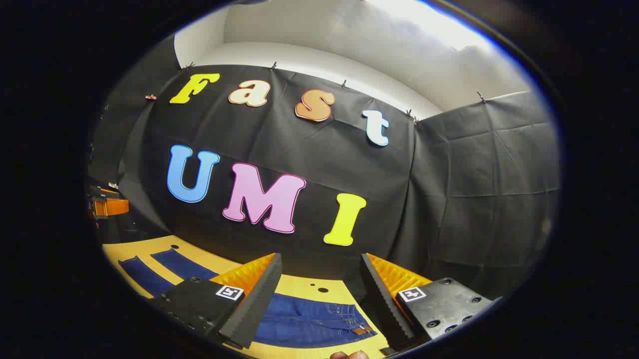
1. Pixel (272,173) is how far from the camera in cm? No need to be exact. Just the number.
67
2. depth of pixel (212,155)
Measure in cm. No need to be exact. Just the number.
63
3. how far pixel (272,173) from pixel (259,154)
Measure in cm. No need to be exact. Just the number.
12
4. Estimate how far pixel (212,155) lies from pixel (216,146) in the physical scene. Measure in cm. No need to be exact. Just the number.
5
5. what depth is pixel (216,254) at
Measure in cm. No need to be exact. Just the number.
61
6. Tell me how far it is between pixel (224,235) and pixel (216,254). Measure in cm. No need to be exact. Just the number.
15
